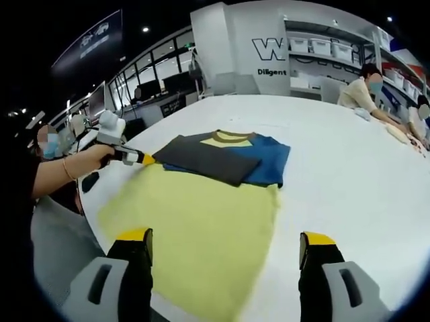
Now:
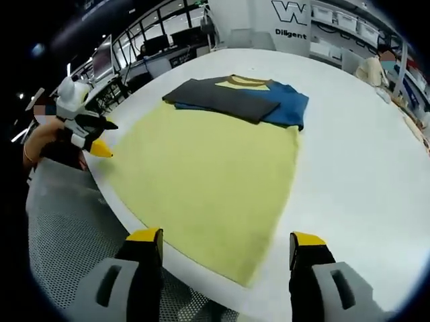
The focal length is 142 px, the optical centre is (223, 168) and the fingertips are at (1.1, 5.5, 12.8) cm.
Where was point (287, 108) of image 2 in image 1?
[267, 164]
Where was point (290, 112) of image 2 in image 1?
[270, 169]
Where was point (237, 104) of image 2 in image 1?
[220, 166]
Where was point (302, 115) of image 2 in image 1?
[282, 170]
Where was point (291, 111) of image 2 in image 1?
[272, 167]
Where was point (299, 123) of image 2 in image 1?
[279, 181]
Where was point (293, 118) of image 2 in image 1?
[273, 176]
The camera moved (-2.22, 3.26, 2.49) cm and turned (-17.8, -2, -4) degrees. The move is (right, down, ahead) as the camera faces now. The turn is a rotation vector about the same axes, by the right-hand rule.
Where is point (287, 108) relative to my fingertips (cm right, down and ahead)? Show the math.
In image 1: (267, 164)
Lens distortion: too large to triangulate
Depth by eye ≈ 24.7 cm
Right of the camera ≈ 12.9 cm
Down from the camera ≈ -12.1 cm
Offset = (right, down, depth) − fingertips = (12.9, -12.1, 24.7) − (1.1, 5.5, 12.8) = (11.8, -17.6, 11.9) cm
Between the fingers? no
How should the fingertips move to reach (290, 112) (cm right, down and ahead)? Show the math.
In image 1: (270, 169)
Lens distortion: too large to triangulate
Depth by eye ≈ 23.8 cm
Right of the camera ≈ 13.1 cm
Down from the camera ≈ -10.9 cm
Offset = (right, down, depth) − fingertips = (13.1, -10.9, 23.8) − (1.1, 5.5, 12.8) = (12.0, -16.4, 11.0) cm
Between the fingers? no
